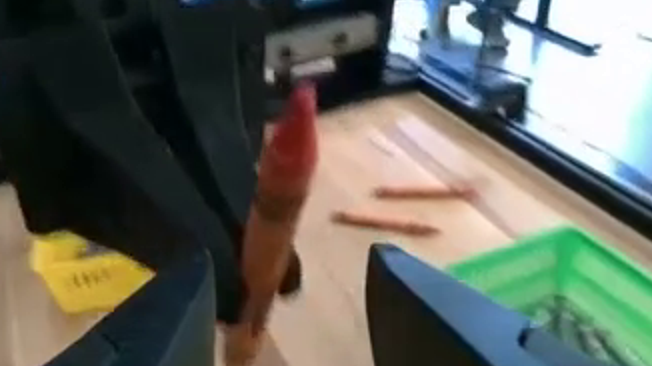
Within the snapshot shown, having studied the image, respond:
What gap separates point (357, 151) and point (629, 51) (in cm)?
292.7

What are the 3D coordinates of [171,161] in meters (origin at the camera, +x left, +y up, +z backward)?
(0.034, 0.005, -0.138)

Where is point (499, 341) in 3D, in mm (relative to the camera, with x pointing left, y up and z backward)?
(-18, -17, -75)

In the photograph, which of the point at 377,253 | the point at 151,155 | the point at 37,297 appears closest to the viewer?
the point at 377,253

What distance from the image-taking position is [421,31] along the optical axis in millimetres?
3159

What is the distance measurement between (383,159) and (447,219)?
0.371 feet

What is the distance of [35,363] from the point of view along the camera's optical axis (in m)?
0.429

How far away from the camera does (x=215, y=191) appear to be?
0.137 metres

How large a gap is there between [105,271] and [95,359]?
412 millimetres

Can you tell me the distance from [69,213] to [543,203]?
515 millimetres

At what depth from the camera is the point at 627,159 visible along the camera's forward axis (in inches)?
94.75

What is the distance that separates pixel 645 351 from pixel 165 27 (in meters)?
0.399

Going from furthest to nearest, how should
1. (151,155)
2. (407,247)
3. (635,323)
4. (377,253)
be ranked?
(407,247) → (635,323) → (151,155) → (377,253)

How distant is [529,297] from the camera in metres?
0.478

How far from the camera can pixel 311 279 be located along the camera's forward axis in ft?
1.686

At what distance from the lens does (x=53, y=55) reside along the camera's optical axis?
0.141 m

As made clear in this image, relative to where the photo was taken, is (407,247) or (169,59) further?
(407,247)

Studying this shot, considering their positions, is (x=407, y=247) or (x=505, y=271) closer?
(x=505, y=271)

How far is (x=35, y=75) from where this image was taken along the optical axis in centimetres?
13.9

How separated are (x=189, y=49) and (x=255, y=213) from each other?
6.2 cm

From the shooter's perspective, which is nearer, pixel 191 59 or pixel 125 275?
pixel 191 59

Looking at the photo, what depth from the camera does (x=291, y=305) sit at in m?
0.489

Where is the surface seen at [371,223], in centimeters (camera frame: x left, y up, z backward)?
(-3.7, -3.4, -57.5)
